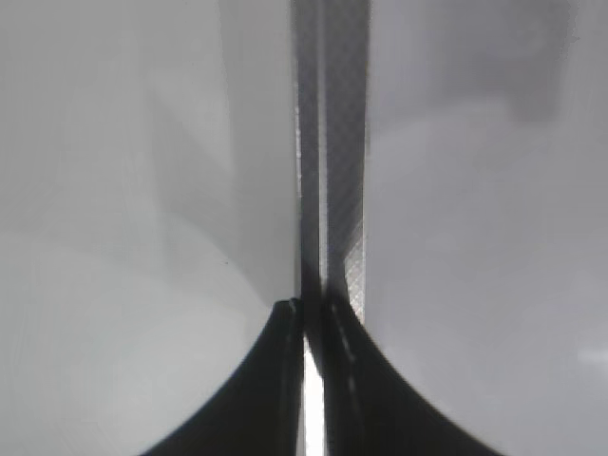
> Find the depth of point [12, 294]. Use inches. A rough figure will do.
6 in
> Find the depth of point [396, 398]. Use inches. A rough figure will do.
3 in
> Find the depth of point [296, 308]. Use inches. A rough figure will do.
4 in
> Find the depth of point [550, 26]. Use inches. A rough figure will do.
5 in
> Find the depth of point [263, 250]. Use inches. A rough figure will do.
6 in
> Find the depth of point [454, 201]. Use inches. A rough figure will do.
6 in
